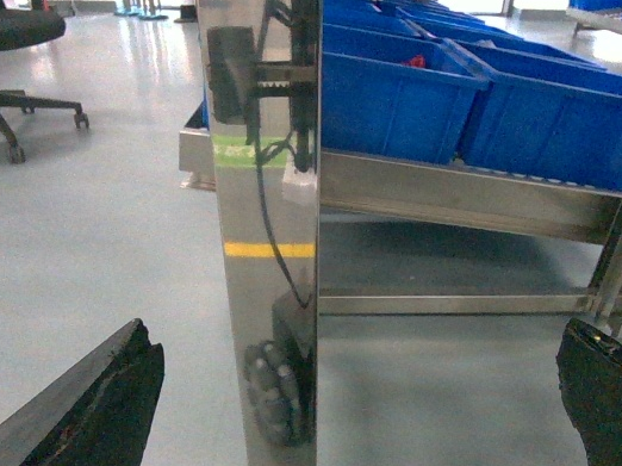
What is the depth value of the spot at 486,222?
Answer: Roughly 35.1 inches.
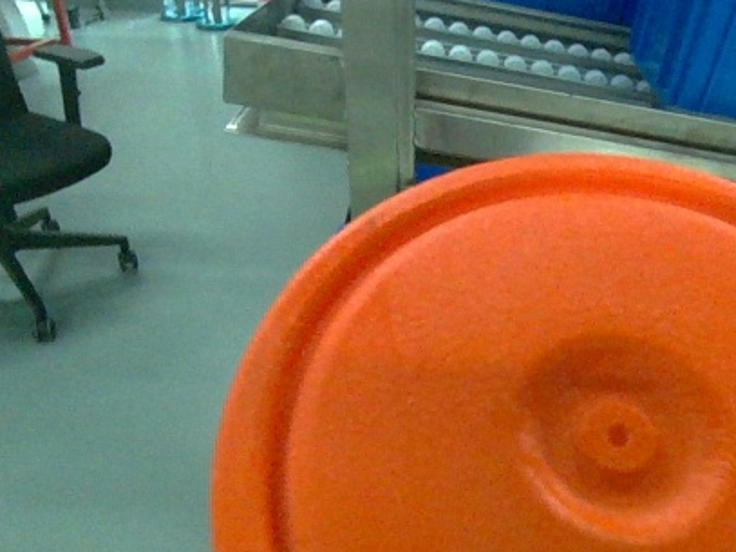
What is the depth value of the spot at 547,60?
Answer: Roughly 39.5 inches.
